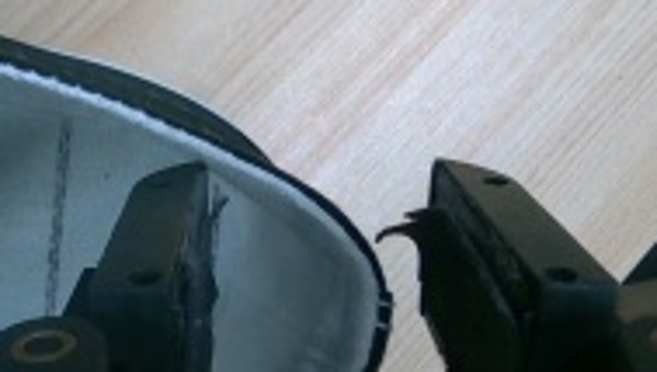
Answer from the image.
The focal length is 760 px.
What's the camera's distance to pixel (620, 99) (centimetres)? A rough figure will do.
20 centimetres

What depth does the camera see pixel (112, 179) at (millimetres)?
151 millimetres

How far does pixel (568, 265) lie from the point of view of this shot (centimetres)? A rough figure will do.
8 centimetres

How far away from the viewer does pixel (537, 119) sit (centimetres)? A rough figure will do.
19 centimetres

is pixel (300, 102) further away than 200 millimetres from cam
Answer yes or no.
no

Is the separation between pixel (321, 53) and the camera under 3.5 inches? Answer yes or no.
no

